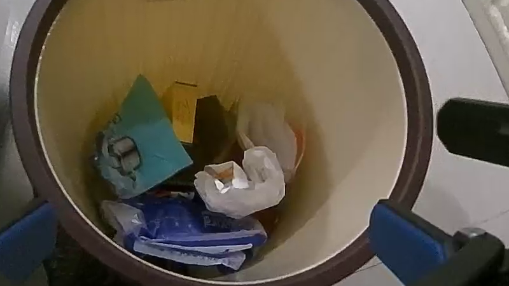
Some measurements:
Operator: I need the length of the white plastic bag near (233, 190). Give it in inches.
Robot: ~2.8 in
Operator: Do you know how wide the white plastic bag near (233, 190) is (inches)?
Robot: ~1.9 in
Operator: Say the depth of the wastebasket near (237, 6). Give it in inches.
Robot: ~15.3 in
